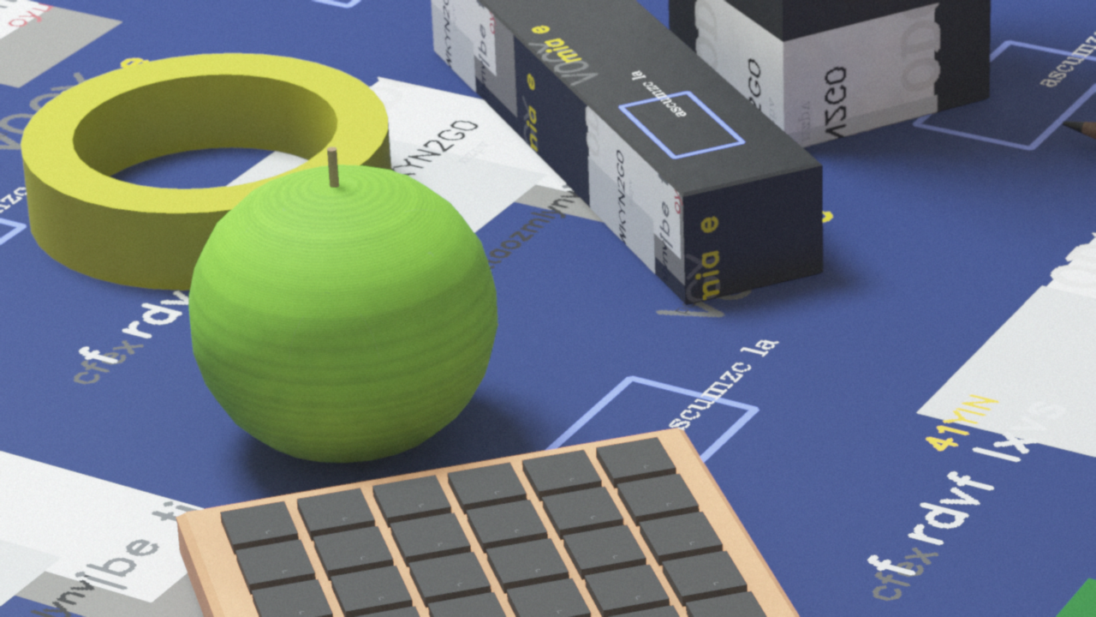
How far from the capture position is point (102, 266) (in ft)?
3.71

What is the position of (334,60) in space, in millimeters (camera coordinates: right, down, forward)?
(-66, -77, 1256)

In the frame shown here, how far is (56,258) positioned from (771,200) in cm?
20.4

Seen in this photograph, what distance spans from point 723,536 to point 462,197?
0.741 ft

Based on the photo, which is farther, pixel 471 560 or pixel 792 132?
pixel 792 132

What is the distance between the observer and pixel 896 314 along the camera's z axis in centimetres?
109.6

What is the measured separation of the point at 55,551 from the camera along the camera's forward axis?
1004mm

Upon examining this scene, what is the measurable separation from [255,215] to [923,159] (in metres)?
0.25

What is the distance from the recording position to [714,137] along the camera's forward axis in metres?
1.12

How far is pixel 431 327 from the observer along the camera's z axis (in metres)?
1.00

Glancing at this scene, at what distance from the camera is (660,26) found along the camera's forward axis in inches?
46.67

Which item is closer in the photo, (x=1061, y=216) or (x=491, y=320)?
(x=491, y=320)

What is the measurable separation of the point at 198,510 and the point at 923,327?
21.5 cm

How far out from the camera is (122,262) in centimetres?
112.5

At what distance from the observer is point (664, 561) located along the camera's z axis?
95.7cm

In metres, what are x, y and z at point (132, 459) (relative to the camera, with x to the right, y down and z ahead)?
(-0.107, 0.039, 1.043)

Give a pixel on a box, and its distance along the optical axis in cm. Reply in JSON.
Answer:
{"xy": [645, 138], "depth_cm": 112.0}

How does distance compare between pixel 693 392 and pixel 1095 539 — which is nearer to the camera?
pixel 1095 539
